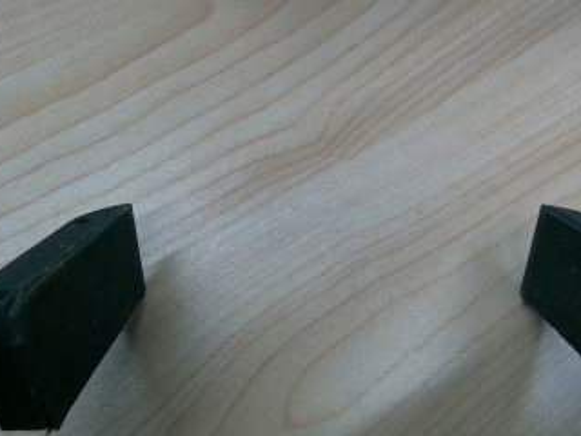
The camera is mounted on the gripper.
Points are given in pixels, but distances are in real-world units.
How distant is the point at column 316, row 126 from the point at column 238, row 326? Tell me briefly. Estimated: 60 millimeters.
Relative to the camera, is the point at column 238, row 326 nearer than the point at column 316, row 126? yes
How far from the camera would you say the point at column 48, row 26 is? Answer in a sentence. The depth is 133 millimeters.
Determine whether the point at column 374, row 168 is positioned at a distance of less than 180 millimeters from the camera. yes
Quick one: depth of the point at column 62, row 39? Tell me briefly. About 130 millimeters.
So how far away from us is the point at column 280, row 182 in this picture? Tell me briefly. Depth: 106 millimeters.
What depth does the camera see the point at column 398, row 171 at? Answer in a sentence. It's about 107 millimeters away.
